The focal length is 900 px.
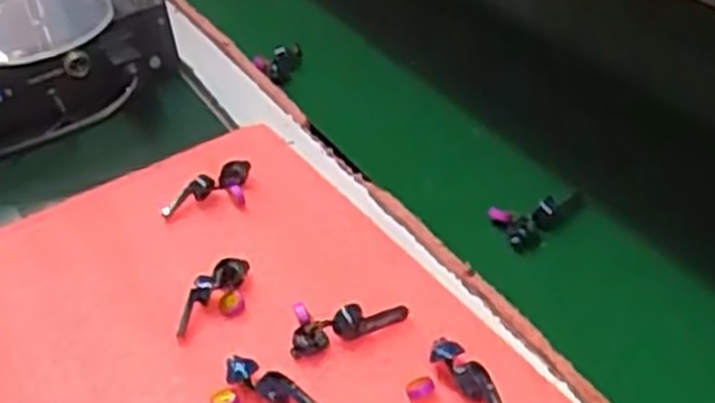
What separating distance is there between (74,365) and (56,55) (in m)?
0.25

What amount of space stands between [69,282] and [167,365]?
0.09m

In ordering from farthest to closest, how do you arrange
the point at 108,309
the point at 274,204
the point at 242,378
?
the point at 274,204
the point at 108,309
the point at 242,378

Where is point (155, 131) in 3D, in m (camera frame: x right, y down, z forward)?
(-0.134, -0.047, 0.595)

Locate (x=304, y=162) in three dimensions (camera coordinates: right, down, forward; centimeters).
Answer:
(-3.2, -2.3, 54.2)

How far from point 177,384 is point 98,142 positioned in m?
0.23

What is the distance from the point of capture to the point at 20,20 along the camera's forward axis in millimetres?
643

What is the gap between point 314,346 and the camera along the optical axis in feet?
1.33

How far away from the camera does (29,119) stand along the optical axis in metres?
0.59

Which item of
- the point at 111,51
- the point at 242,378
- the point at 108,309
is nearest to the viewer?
the point at 242,378

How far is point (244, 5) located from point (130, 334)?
683mm

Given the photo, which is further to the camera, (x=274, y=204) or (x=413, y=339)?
(x=274, y=204)

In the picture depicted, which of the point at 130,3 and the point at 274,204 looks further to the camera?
the point at 130,3

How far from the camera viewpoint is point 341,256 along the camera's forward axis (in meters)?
0.45

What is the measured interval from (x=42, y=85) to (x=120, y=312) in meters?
0.23

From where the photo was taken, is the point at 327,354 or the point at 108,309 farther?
the point at 108,309

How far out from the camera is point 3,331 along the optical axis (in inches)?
17.34

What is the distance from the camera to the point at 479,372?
1.230 ft

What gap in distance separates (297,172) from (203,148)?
0.201 feet

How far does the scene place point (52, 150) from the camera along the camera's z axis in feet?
1.84

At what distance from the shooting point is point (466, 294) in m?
0.43

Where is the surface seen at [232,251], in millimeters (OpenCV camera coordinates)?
(-64, 25, 462)

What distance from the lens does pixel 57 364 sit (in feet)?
1.37
